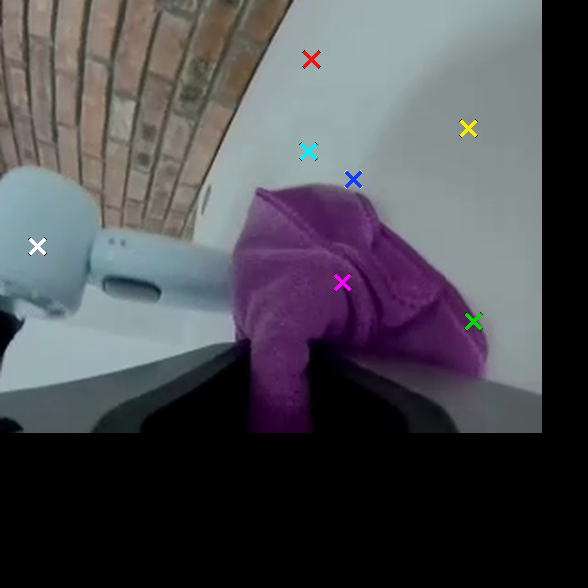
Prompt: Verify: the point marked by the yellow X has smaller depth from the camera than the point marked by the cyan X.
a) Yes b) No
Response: a

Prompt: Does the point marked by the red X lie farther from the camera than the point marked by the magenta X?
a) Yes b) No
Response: a

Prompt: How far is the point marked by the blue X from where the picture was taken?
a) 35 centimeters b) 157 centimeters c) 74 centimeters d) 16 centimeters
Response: d

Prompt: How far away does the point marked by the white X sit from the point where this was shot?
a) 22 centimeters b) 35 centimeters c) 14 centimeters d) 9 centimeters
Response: d

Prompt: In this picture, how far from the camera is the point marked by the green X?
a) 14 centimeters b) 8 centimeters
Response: b

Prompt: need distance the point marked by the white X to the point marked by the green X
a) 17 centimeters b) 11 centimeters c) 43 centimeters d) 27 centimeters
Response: a

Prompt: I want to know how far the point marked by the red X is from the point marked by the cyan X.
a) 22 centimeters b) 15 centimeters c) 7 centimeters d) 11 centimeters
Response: d

